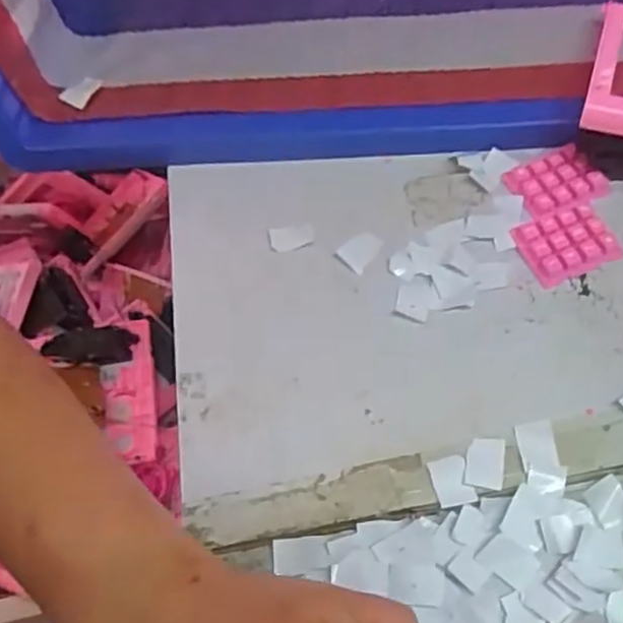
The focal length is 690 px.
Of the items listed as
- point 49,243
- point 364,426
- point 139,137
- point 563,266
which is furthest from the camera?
point 49,243

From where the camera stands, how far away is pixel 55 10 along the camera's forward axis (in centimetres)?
59.5

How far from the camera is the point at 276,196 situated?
1.670 feet

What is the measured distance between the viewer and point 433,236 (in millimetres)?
464

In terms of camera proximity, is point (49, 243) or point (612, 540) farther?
point (49, 243)

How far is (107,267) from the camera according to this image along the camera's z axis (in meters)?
0.965

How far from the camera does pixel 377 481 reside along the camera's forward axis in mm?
367

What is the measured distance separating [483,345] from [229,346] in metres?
0.155

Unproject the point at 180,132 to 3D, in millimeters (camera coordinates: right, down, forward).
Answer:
(-88, -122, 535)

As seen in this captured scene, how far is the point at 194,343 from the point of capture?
17.34 inches

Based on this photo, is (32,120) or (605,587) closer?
(605,587)

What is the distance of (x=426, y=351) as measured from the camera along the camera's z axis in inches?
16.31

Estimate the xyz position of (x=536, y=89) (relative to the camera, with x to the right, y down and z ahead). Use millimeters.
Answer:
(160, -153, 495)

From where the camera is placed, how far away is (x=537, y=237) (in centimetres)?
43.7

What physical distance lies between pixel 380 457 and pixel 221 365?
0.384 ft

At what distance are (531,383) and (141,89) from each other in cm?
36.9

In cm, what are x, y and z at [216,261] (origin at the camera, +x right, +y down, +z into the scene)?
(-5.9, -3.0, 48.4)

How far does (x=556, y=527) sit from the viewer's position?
1.102 feet

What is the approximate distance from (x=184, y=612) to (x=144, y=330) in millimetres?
580

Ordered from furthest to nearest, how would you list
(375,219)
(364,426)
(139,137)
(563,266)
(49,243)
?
1. (49,243)
2. (139,137)
3. (375,219)
4. (563,266)
5. (364,426)

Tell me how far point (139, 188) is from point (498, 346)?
2.486ft

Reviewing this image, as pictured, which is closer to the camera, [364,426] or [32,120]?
[364,426]

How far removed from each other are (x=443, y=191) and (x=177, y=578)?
0.324 meters
